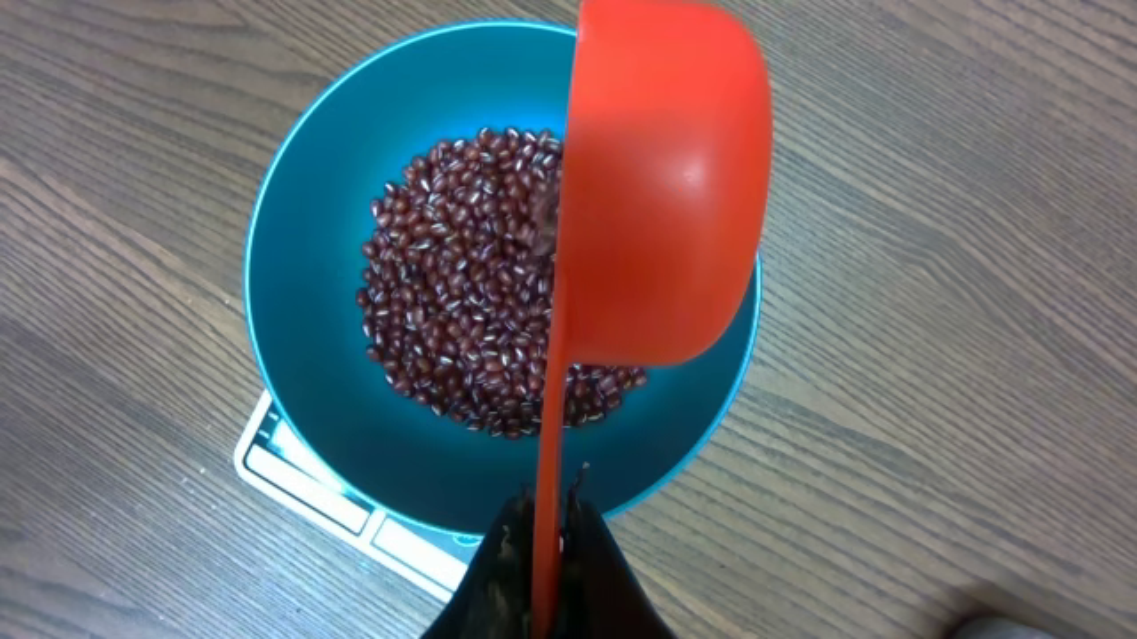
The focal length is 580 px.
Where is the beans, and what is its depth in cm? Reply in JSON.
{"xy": [453, 286], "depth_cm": 23.0}
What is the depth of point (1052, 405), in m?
0.282
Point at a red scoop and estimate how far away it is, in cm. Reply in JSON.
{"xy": [667, 197], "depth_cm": 7.4}
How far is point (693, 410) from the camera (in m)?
0.197
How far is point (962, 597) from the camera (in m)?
0.285
